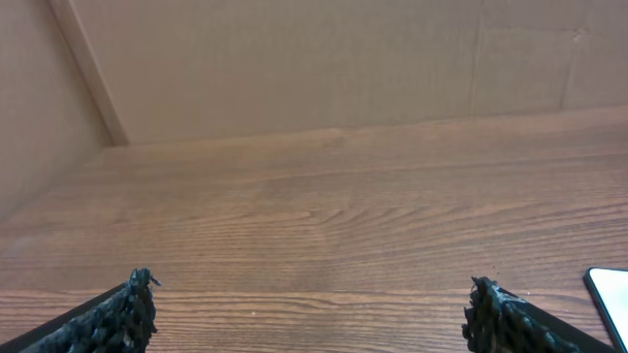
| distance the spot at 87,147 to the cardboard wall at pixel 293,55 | 460 mm |
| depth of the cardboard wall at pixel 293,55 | 570 mm |
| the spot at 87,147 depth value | 674 mm |
